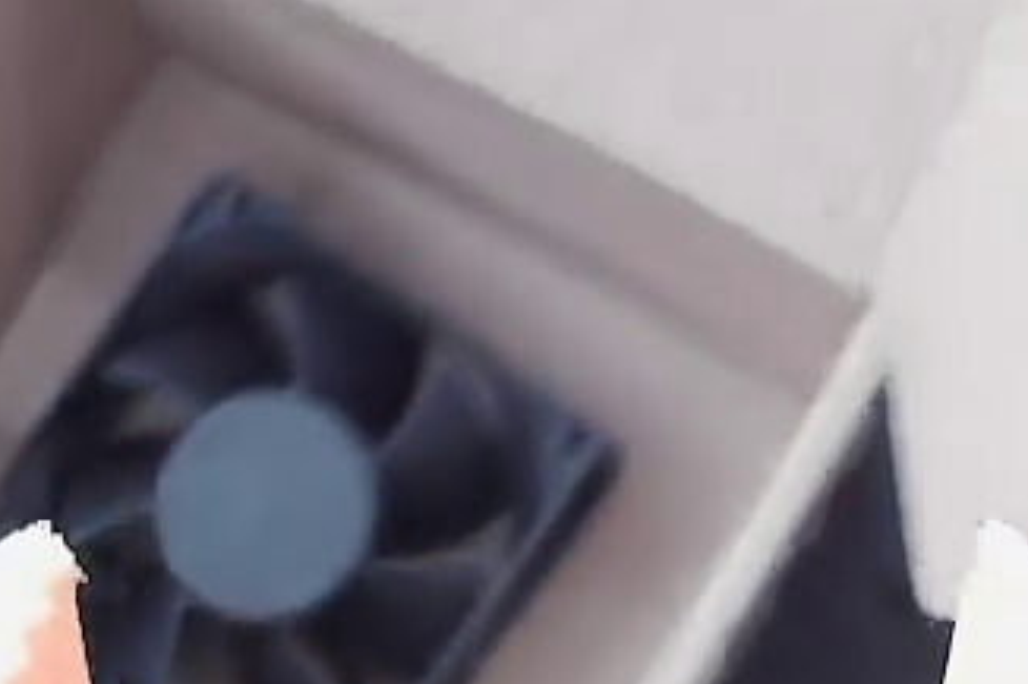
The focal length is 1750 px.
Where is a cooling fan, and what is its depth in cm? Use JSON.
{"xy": [266, 509], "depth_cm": 30.7}
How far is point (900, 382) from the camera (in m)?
0.224
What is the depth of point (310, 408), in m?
0.310
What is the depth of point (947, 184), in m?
0.224
